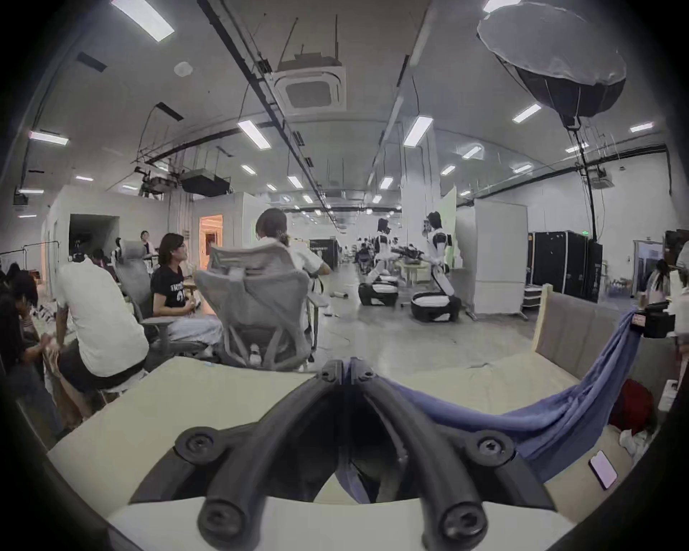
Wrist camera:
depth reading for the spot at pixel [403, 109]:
13 ft
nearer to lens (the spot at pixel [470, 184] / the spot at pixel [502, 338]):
the spot at pixel [502, 338]
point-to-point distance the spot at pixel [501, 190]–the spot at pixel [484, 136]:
7 ft
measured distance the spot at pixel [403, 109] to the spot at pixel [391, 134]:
3 ft
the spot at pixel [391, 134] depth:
16 ft
